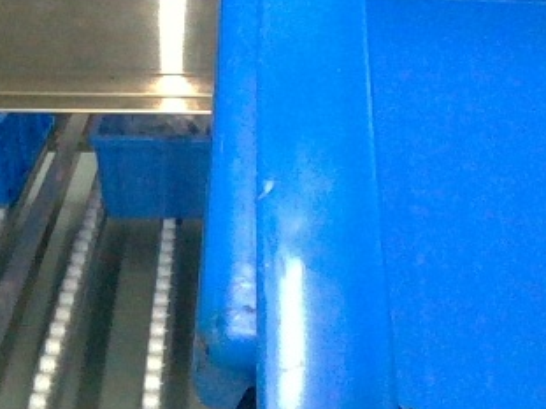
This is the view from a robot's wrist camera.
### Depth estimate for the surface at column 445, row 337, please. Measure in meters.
0.24 meters.

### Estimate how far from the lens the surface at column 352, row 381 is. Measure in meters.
0.08 meters.

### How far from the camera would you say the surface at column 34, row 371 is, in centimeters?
102 centimeters.

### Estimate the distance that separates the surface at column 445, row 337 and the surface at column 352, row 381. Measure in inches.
7 inches.

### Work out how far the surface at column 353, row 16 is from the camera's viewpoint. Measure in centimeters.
10 centimeters.

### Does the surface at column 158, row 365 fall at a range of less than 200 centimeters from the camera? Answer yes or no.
Yes.

